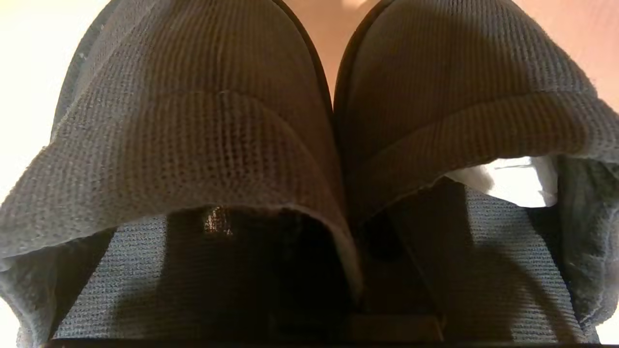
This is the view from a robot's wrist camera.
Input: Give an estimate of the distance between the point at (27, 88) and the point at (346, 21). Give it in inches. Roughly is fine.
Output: Approximately 10 inches.
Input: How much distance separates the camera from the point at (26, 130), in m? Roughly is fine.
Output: Approximately 0.26 metres.
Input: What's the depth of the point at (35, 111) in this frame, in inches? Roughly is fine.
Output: Approximately 10 inches.
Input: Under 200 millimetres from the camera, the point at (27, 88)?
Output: Nope.
